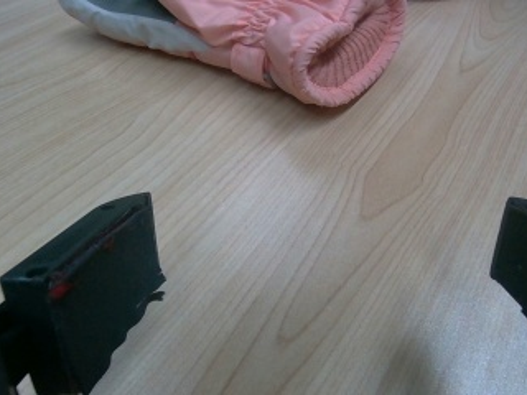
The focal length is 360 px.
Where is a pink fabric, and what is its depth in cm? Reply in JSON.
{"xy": [312, 46], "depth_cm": 15.7}
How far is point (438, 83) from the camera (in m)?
0.205
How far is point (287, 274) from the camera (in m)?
0.131
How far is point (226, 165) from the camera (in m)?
0.167
